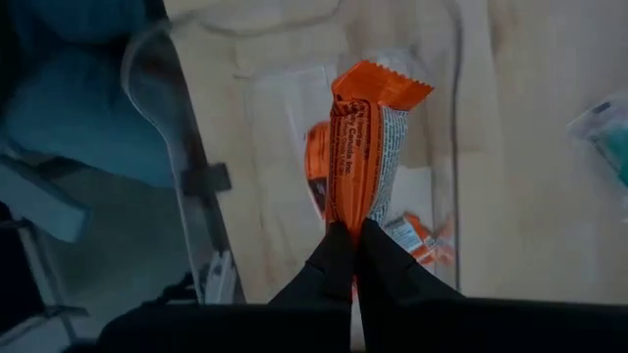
Query: Quick check: how far is the small wrapped orange candy at 365,147 from pixel 250,31? Answer in a sentence.
Result: A string stretched from the small wrapped orange candy at 365,147 to pixel 250,31 would measure 198mm.
Query: Quick check: how far is pixel 325,32 from pixel 493,287? Answer in a sentence.
Result: A string stretched from pixel 325,32 to pixel 493,287 would measure 229mm.
Query: Quick check: how far is pixel 392,236 from pixel 563,69? Answer in a sentence.
Result: A string stretched from pixel 392,236 to pixel 563,69 would measure 158mm.
